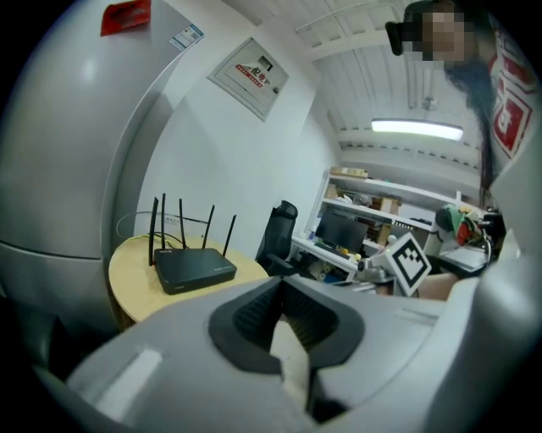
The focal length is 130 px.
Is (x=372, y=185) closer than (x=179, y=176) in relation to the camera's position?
No

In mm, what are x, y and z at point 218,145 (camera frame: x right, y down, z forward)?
(-309, -386, 626)

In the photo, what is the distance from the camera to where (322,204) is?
1898mm

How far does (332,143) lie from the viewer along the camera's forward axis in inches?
74.52

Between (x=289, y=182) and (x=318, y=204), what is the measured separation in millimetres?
729

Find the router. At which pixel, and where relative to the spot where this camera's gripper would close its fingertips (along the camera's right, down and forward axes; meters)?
(193,269), offset (-0.243, 0.107, 0.208)

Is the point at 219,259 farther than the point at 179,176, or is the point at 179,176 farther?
the point at 179,176

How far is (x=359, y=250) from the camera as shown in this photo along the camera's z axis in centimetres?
121.9

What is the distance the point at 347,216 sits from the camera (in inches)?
75.06

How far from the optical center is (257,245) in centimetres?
103.1

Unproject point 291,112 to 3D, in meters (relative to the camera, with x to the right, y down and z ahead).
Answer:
(0.142, -0.841, 0.888)

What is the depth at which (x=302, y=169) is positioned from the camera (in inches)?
58.94

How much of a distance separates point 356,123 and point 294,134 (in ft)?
5.267

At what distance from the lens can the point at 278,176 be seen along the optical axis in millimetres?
983

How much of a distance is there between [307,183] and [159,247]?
64.22 inches

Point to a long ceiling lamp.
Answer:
[417,128]

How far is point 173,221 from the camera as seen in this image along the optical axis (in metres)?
0.562

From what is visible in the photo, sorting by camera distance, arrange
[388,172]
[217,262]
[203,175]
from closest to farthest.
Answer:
1. [217,262]
2. [203,175]
3. [388,172]

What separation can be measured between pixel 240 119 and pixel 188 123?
302 millimetres
